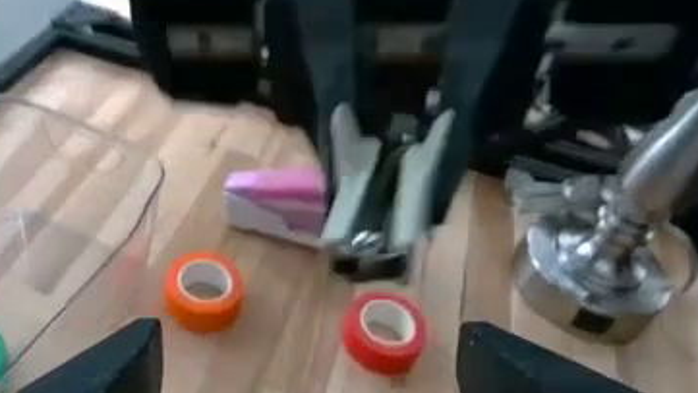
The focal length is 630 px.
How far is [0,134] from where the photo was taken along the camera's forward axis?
1.894 feet

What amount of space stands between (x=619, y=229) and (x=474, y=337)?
478 millimetres

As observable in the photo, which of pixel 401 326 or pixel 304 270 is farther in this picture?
pixel 304 270

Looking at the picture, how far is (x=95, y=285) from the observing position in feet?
1.538

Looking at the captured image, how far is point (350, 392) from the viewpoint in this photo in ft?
1.491

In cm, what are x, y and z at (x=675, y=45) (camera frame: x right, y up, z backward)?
(10.2, 4.7, -22.0)

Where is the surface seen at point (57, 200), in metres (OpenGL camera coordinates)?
(-0.261, -0.002, -0.529)

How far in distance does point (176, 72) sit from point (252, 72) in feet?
0.099

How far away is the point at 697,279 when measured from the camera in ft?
2.129

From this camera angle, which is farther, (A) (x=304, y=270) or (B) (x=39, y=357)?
(A) (x=304, y=270)

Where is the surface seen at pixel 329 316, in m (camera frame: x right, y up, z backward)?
(-0.017, -0.097, -0.504)

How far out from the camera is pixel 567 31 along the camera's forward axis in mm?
223

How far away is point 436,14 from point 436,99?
0.182ft

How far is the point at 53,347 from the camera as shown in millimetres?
418

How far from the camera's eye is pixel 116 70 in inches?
27.95

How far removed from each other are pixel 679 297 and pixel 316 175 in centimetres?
36.5

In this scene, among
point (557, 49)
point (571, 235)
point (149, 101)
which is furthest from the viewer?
point (149, 101)

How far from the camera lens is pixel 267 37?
0.712ft

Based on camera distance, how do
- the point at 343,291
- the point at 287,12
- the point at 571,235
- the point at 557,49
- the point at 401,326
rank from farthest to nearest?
the point at 571,235 → the point at 343,291 → the point at 401,326 → the point at 557,49 → the point at 287,12

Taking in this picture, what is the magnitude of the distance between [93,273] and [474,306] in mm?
322

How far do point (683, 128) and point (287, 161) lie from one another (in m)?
0.342

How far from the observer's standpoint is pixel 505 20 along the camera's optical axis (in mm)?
195

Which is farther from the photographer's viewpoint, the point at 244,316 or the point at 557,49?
the point at 244,316
